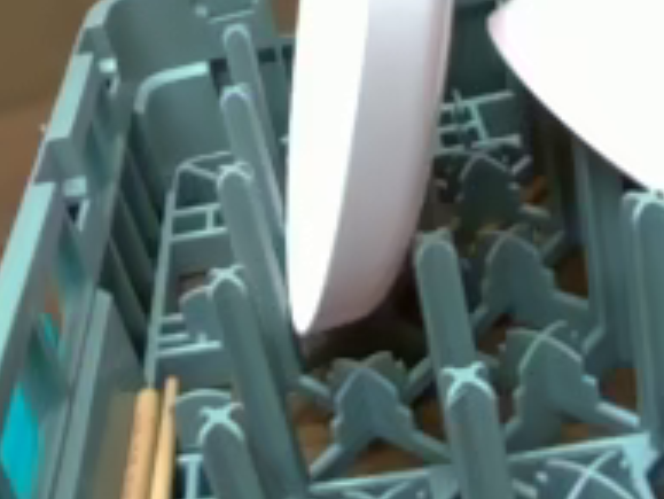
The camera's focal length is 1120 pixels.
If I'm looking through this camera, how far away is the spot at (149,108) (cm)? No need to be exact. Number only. 47
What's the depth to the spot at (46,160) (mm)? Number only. 347
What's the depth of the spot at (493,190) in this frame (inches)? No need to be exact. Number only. 17
